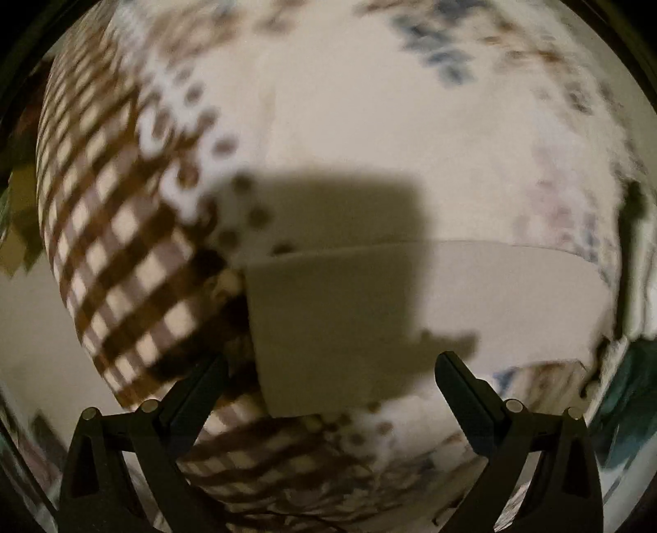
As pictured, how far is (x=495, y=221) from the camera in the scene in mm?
114

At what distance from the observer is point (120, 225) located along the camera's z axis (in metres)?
0.094

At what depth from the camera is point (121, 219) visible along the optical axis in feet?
0.308

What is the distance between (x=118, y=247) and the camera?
3.77 inches

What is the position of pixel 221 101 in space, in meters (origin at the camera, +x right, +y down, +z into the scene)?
(-0.051, -0.085, 0.092)

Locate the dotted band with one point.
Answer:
(192, 135)

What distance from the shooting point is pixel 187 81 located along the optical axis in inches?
3.36

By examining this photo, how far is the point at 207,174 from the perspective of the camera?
0.324 ft

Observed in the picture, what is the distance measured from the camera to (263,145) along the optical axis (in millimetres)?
100

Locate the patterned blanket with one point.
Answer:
(369, 115)

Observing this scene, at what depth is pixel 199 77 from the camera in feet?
0.283
